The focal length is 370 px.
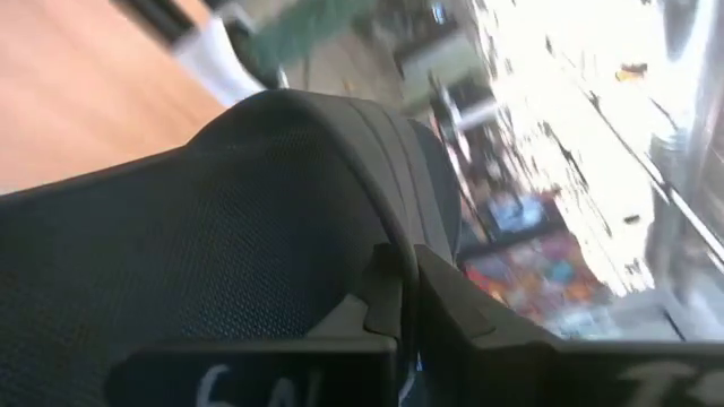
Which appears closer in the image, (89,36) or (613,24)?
(89,36)

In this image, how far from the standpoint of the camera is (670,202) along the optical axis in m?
3.542

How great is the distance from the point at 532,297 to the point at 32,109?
455.5 cm

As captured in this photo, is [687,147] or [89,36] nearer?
[89,36]

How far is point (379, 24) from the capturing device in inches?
183.83

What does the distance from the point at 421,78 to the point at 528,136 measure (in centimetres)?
142.8

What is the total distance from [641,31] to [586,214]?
178.3 cm

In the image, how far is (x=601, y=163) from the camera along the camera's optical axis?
3754 mm

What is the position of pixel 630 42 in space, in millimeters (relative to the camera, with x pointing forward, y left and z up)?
(3419, -2533, 1507)

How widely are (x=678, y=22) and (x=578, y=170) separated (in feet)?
4.789

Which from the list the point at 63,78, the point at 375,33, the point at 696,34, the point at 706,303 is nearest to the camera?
the point at 63,78

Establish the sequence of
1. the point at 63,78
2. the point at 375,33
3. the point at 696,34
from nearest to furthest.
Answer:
the point at 63,78 < the point at 696,34 < the point at 375,33

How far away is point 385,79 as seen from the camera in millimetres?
4631

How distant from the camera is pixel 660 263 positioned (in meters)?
3.652

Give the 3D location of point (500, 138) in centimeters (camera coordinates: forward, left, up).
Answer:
(410.6, -156.2, 72.0)

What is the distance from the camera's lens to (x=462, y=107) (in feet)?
13.952

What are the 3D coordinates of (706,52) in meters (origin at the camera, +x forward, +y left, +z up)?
(2.838, -2.683, 1.167)

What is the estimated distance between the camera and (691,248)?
3.509 m

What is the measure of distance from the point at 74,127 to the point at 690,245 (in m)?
4.721

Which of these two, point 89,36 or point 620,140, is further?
point 620,140

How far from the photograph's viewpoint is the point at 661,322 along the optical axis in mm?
3659

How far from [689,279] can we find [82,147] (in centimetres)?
477.5

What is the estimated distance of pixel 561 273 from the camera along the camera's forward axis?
3980mm
